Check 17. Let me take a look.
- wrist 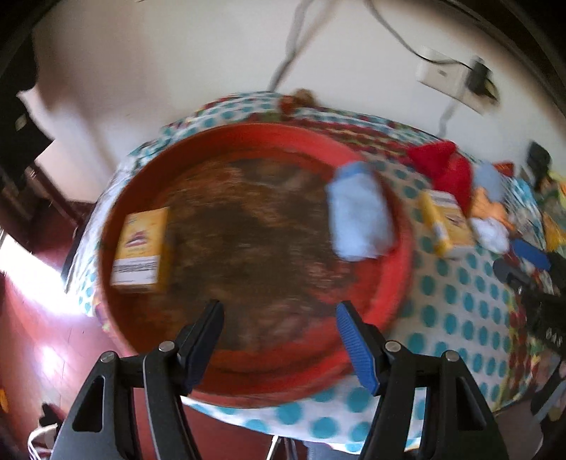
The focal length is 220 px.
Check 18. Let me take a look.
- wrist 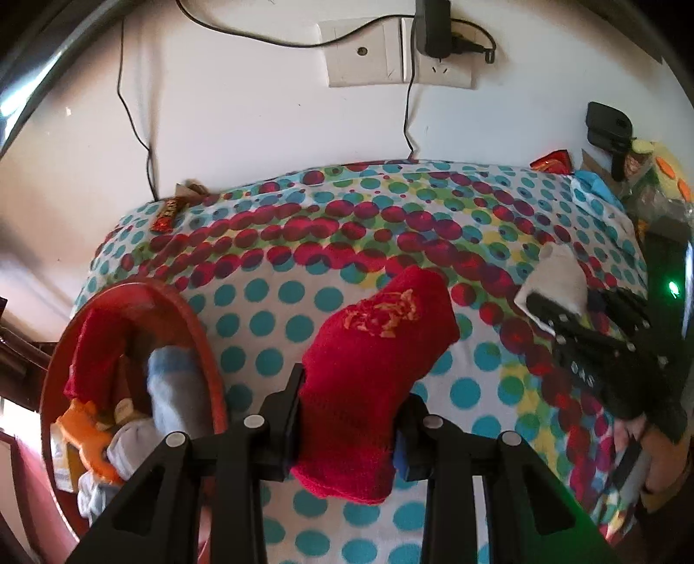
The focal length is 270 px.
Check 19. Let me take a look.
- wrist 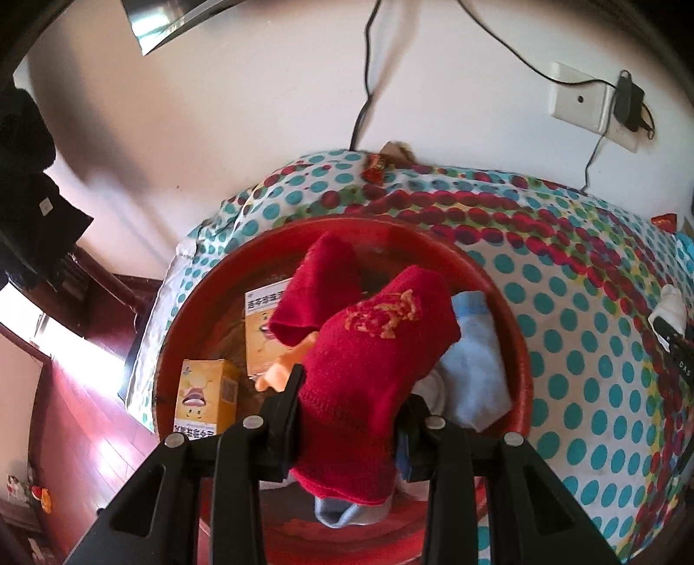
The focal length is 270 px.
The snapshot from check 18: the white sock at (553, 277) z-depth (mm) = 157
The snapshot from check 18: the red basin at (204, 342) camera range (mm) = 173
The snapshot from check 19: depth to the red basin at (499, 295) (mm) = 186
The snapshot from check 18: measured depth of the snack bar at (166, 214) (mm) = 298
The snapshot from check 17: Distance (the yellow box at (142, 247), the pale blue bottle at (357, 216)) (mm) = 204
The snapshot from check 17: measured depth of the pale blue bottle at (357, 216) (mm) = 187
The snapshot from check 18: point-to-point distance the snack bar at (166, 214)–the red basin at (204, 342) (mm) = 243
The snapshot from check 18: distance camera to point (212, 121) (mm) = 243
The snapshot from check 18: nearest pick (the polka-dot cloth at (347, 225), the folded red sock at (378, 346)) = folded red sock
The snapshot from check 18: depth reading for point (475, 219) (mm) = 252
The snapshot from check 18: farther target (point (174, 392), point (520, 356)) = point (520, 356)
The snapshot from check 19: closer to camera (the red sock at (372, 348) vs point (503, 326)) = red sock at (372, 348)
